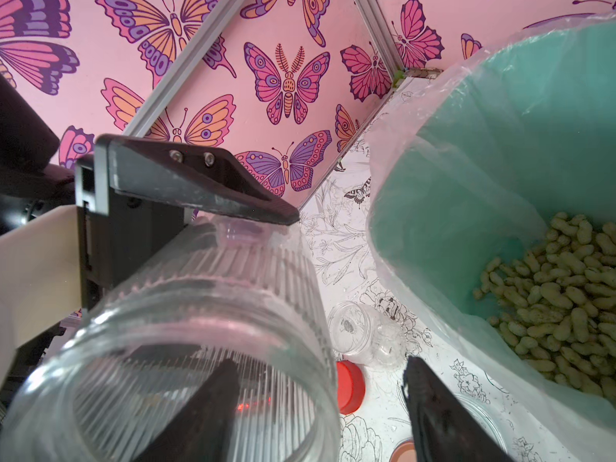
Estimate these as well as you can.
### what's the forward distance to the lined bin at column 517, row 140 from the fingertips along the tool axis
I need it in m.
0.200 meters

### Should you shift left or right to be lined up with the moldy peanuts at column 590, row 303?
Right

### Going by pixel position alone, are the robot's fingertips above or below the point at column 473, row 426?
Above

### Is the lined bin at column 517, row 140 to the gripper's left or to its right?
Right

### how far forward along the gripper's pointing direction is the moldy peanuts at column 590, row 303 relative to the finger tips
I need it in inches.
5.9 inches

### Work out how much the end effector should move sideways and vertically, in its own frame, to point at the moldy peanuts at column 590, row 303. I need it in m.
Right: 0.283 meters, then down: 0.103 meters

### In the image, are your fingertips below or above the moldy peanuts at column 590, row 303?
Below

